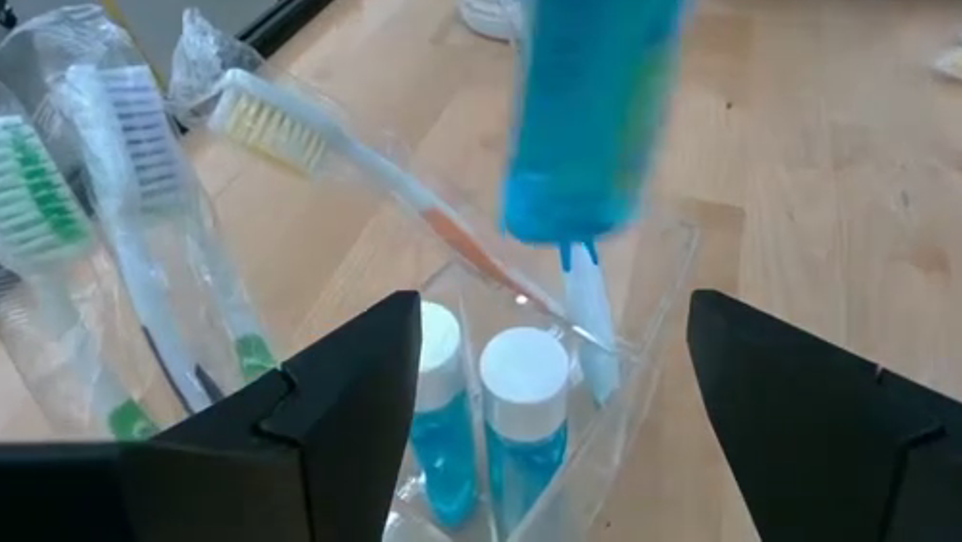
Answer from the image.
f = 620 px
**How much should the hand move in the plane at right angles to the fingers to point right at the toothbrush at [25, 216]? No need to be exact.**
98 mm left, then 13 mm up

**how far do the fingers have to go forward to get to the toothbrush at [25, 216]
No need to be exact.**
About 11 mm

